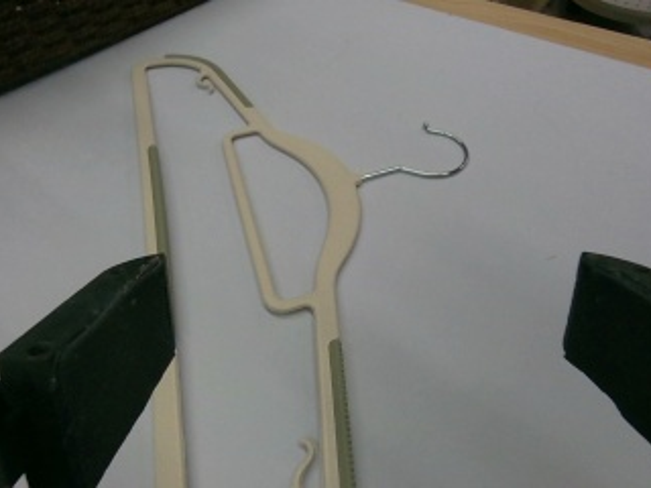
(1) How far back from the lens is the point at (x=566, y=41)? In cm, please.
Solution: I'd estimate 40.7 cm.
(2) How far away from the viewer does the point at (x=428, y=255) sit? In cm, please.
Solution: About 23.4 cm from the camera.
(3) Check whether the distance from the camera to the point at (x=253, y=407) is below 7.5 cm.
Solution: no
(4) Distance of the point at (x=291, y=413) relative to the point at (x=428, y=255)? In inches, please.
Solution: It's about 4.2 in.
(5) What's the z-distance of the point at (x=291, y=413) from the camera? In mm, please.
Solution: About 185 mm.
